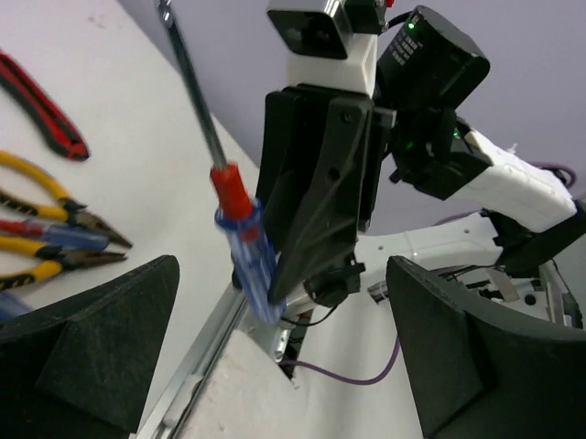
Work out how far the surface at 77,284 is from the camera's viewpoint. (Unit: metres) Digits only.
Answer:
0.366
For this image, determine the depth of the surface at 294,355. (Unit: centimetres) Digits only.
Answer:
56.9
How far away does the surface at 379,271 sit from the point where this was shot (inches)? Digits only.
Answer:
18.6
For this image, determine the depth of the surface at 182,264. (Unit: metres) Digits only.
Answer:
0.487
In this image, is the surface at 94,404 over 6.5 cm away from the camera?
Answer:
yep
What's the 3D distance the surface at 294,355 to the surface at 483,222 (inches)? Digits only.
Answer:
13.5
